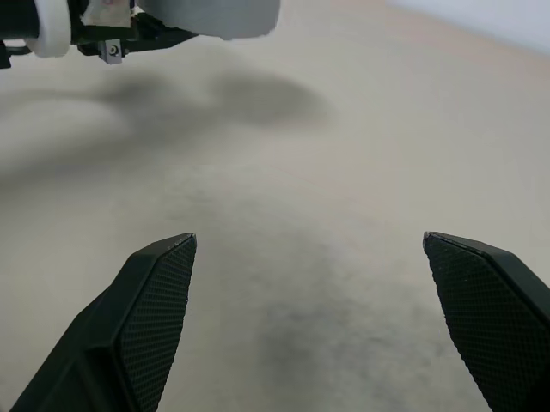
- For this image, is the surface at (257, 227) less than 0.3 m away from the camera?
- Yes.
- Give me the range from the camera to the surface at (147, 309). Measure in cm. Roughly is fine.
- 7 cm.
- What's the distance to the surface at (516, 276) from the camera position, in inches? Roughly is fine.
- About 3 in.
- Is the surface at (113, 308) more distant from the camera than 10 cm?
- No.
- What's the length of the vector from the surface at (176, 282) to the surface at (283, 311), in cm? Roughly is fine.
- Approximately 8 cm.
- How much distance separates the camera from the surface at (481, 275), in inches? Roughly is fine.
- Estimated at 3 in.
